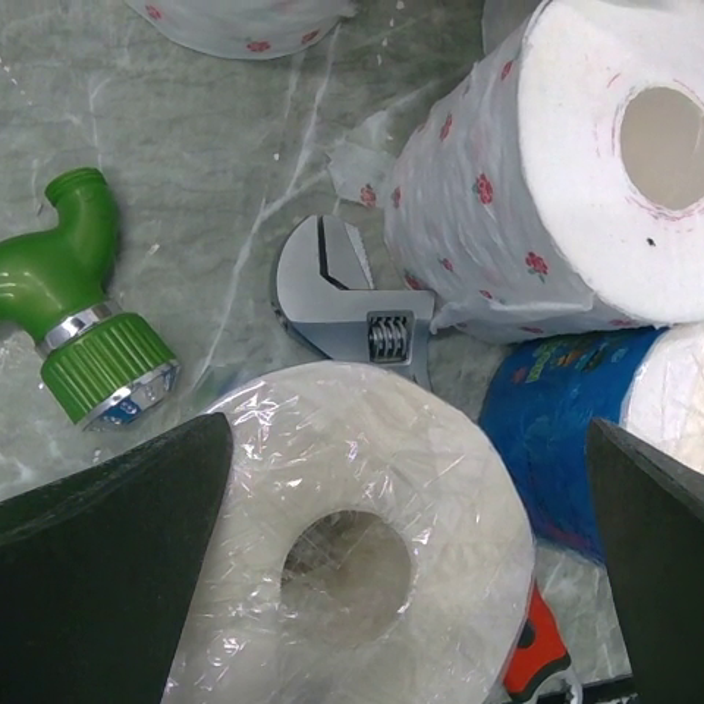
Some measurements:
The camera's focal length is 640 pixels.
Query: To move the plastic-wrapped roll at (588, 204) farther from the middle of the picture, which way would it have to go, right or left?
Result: right
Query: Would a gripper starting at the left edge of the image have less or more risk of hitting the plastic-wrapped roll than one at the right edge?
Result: less
